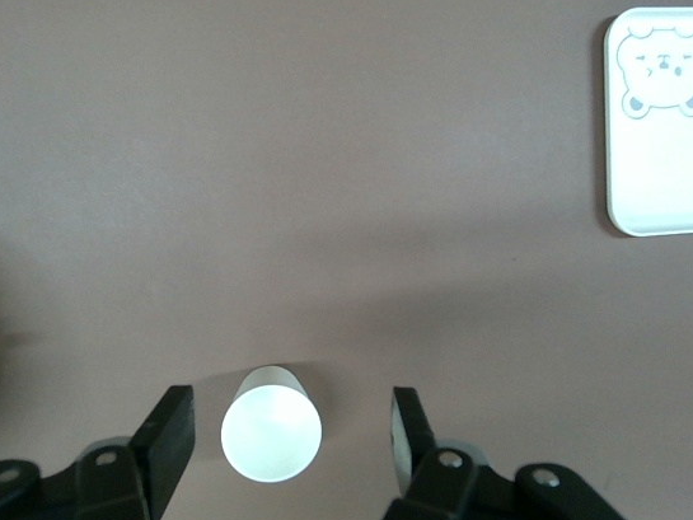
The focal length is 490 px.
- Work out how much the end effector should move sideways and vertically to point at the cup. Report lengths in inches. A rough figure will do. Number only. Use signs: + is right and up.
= (-1, -4)
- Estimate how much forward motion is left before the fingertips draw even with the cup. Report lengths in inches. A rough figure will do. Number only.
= 8
